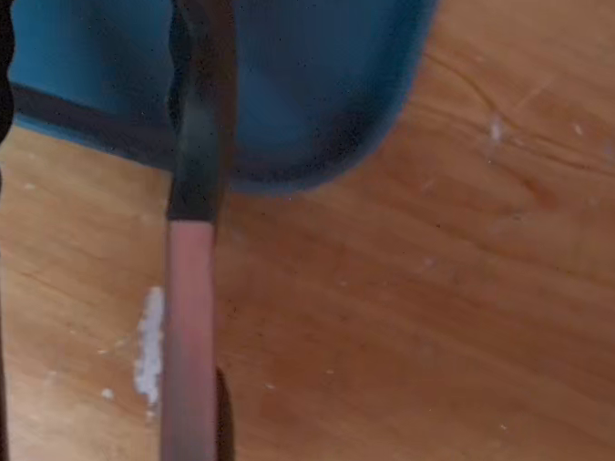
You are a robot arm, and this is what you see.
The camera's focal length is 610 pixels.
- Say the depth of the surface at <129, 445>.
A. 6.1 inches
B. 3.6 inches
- A. 6.1 inches
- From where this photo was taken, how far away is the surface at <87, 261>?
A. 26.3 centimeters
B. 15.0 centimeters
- B. 15.0 centimeters
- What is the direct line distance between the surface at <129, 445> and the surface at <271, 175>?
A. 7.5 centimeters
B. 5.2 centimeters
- A. 7.5 centimeters
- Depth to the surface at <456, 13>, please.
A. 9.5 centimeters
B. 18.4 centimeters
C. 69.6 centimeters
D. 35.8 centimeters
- B. 18.4 centimeters
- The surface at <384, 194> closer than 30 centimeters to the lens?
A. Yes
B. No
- A. Yes
